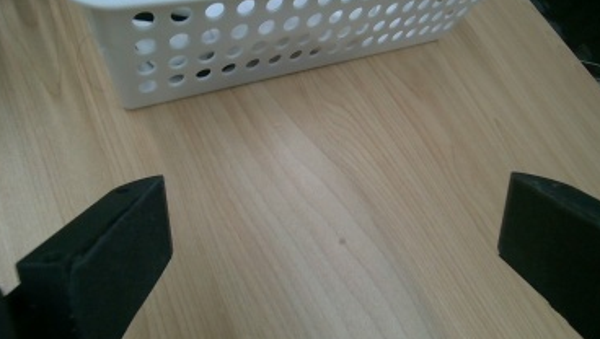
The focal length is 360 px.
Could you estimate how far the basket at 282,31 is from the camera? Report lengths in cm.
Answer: 18.7 cm
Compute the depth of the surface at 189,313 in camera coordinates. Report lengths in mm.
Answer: 167 mm
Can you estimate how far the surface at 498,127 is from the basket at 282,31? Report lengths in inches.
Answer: 8.2 in
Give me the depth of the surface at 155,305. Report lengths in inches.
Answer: 6.4 in
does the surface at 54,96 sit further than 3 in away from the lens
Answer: Yes
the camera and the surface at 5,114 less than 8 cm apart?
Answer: No
